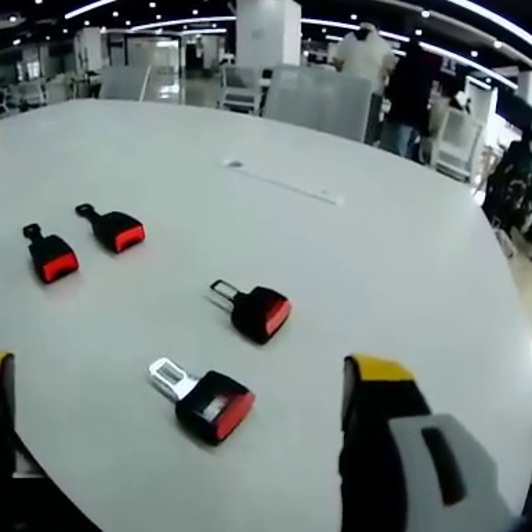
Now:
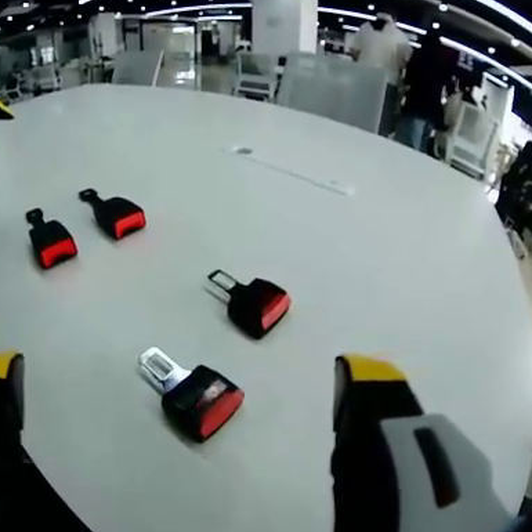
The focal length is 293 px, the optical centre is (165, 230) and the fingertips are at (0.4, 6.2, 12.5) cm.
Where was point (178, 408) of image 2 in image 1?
[194, 413]
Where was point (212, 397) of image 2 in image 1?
[225, 401]
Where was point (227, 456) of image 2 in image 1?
[238, 458]
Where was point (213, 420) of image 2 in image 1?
[227, 423]
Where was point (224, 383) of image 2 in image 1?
[236, 387]
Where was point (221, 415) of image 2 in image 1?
[235, 417]
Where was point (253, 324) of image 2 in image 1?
[257, 330]
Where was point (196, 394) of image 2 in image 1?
[210, 399]
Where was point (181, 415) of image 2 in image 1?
[196, 420]
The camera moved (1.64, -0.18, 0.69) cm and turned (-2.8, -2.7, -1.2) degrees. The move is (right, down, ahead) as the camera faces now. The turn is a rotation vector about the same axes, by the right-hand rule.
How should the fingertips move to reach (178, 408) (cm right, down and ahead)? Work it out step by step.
Same point in image 1: (194, 413)
Lens distortion: too large to triangulate
Depth ~ 18.1 cm
Right of the camera ~ 0.9 cm
Down from the camera ~ 12.7 cm
From the fingertips = (right, down, depth) - fingertips = (0.9, 12.7, 18.1) - (0.4, 6.2, 12.5) = (0.5, 6.5, 5.6) cm
Would closing now pinch that exact spot? no
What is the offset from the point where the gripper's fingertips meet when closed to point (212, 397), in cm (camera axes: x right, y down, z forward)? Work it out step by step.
Same point in image 1: (225, 401)
Lens distortion: too large to triangulate
Depth ~ 18.5 cm
Right of the camera ~ 3.3 cm
Down from the camera ~ 12.0 cm
From the fingertips = (right, down, depth) - fingertips = (3.3, 12.0, 18.5) - (0.4, 6.2, 12.5) = (2.9, 5.8, 6.0) cm
Would closing now pinch that exact spot? no
